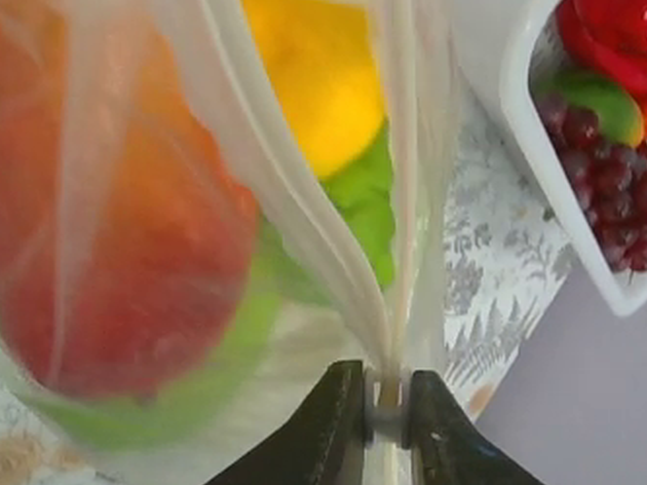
> What's the range from the camera to point (x=591, y=378)?
0.720 metres.
> farther from camera: point (x=361, y=369) than point (x=439, y=413)? (yes/no)
Yes.
> What's the depth of point (x=445, y=406) in this frame?
0.114 metres.
> the camera and point (x=515, y=431) more than 0.4 metres apart? (yes/no)
Yes.
> 1 metre — is point (x=601, y=353) closer than that to the camera? (yes/no)
Yes.
> What's the camera's distance to point (x=310, y=445)?
0.098 metres.
> What is the direct line distance between point (x=515, y=431) and point (x=310, y=445)?
0.715 metres.
> how far away is point (x=601, y=353) from point (x=361, y=369)
0.639 metres.
